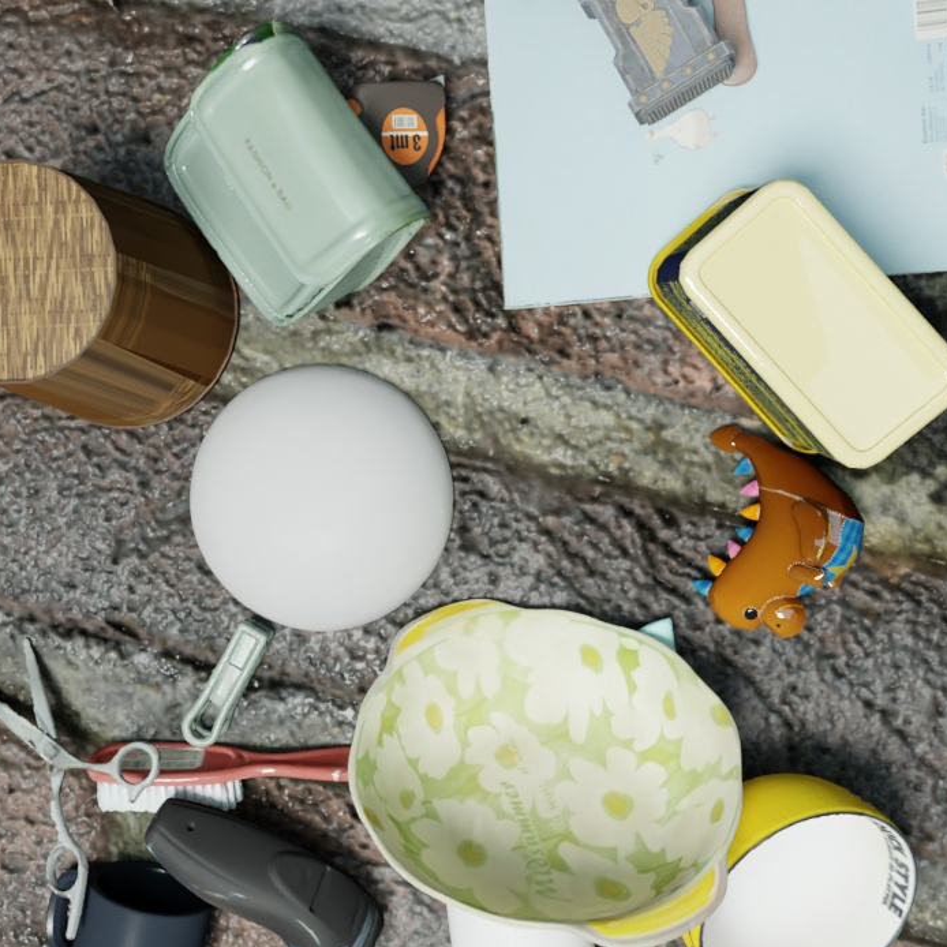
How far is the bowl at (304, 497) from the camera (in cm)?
68.3
